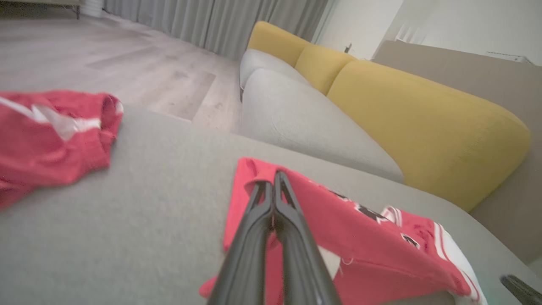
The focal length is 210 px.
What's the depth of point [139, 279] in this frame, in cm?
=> The depth is 14.7 cm.
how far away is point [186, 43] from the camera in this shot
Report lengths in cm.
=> I'd estimate 302.1 cm.
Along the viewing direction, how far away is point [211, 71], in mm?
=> Its depth is about 2215 mm.
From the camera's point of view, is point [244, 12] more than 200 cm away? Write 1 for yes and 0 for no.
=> 1
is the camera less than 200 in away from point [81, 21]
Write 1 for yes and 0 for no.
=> 1
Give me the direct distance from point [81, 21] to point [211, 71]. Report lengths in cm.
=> About 135.5 cm, straight-line.
